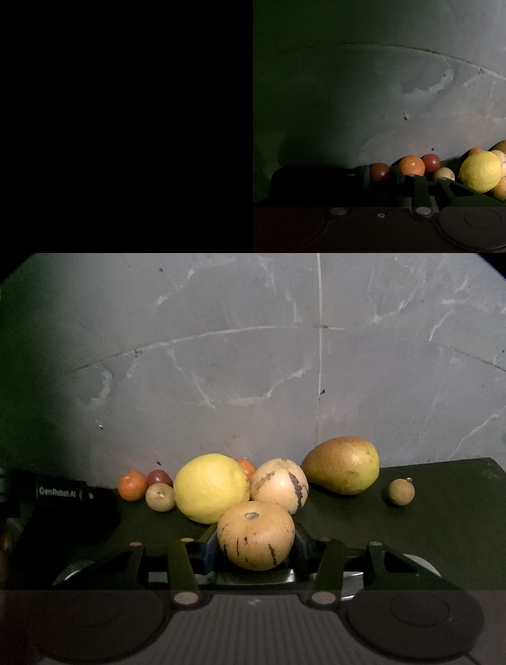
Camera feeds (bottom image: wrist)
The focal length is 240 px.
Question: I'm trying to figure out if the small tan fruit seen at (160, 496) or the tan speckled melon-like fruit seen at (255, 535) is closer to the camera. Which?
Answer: tan speckled melon-like fruit

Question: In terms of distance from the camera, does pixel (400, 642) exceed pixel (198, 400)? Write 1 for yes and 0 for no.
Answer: 0

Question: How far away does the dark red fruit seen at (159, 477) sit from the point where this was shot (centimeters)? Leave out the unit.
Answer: 21.2

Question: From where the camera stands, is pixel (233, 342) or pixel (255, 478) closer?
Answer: pixel (233, 342)

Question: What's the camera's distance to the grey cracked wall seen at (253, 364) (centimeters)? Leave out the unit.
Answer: 16.1

